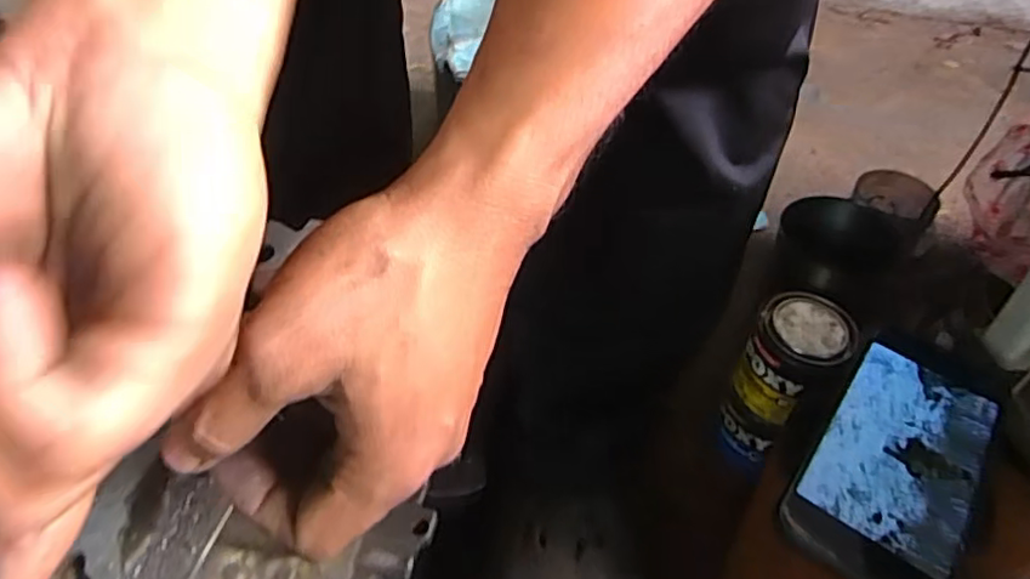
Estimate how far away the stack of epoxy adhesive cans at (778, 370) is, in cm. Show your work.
Opposite edges: (838, 306), (718, 449)
True size ≈ 14.3 cm
Size in the image = √((838 - 718)² + (449 - 306)²) = 187 px
Focal length ≈ 710 px
Distance from the camera = focal length × true size / size in the image = 710 × 14.3 / 187 = 54.3 cm
